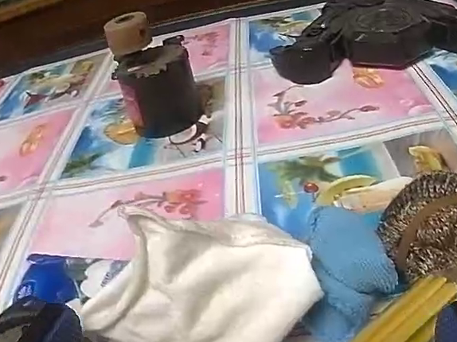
Find the true width of the small dark bottle located at [155, 78].
Answer: 5.5 cm
Need the small dark bottle located at [155, 78]'s length.
Answer: 9.7 cm
Report the depth value at the towel located at [217, 293].
Answer: 16.4 cm
Give the depth of the small dark bottle located at [155, 78] relative to the camera.
Answer: 34.1 cm
